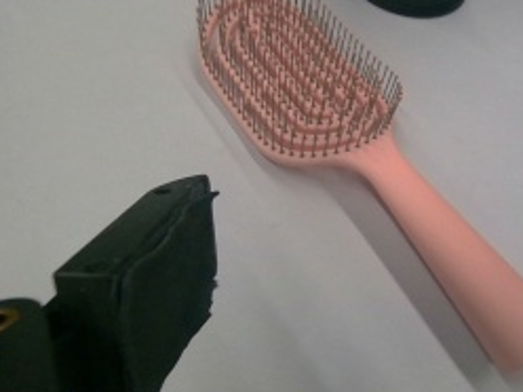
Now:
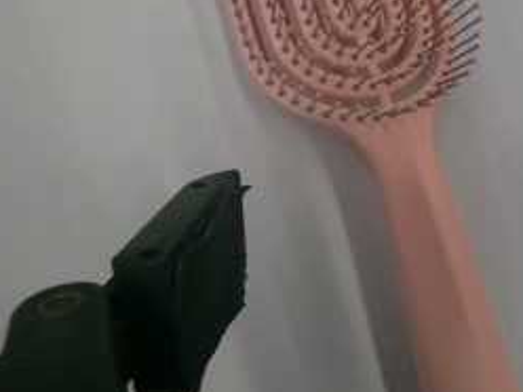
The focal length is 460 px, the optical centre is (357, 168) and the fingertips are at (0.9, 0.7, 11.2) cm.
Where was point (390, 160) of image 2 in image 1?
[377, 165]
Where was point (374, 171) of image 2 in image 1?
[369, 183]
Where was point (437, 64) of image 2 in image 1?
[382, 111]
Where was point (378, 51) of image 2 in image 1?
[344, 116]
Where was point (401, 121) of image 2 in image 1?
[373, 143]
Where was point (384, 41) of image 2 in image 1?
[344, 110]
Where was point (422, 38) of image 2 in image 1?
[366, 102]
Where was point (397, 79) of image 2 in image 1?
[361, 125]
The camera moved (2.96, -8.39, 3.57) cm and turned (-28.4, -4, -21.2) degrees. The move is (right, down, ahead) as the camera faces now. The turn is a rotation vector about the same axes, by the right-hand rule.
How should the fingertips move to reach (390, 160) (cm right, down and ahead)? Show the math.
In image 1: (377, 165)
Lens distortion: small
Corrected for the turn = (377, 165) rotated by (28.4, 4, 21.2) degrees = (460, -64)
Shift in y = -64 - 160 = -224 px
Pixels from centre = -64 - 168 = -232 px
Depth = (focal length * move down - pixels from centre * move ahead) / shift = (460 * (-8.39) - (-232) * 3.57) / (-224) = (-3859.4 - (-828.24)) / (-224) = -3031.16 / (-224) = 13.5 cm
Right of the camera = (x - centre x) * depth / focal length = (390 - 357) * 13.5 / 460 = 1.0 cm
Down from the camera = (y - centre y) * depth / focal length = (160 - 168) * 13.5 / 460 = -0.2 cm
Offset = (right, down, depth) - fingertips = (1.0, -0.2, 13.5) - (0.9, 0.7, 11.2) = (0.1, -0.9, 2.3) cm
Between the fingers? no
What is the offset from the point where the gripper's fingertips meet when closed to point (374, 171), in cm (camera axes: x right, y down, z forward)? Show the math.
In image 1: (369, 183)
Lens distortion: small
Corrected for the turn = (369, 183) rotated by (28.4, 4, 21.2) degrees = (443, -46)
Shift in y = -46 - 171 = -217 px
Pixels from centre = -46 - 168 = -214 px
Depth = (focal length * move down - pixels from centre * move ahead) / shift = (460 * (-8.39) - (-214) * 3.57) / (-217) = (-3859.4 - (-763.98)) / (-217) = -3095.42 / (-217) = 14.3 cm
Right of the camera = (x - centre x) * depth / focal length = (374 - 357) * 14.3 / 460 = 0.5 cm
Down from the camera = (y - centre y) * depth / focal length = (171 - 168) * 14.3 / 460 = 0.1 cm
Offset = (right, down, depth) - fingertips = (0.5, 0.1, 14.3) - (0.9, 0.7, 11.2) = (-0.4, -0.6, 3.1) cm
Between the fingers? no
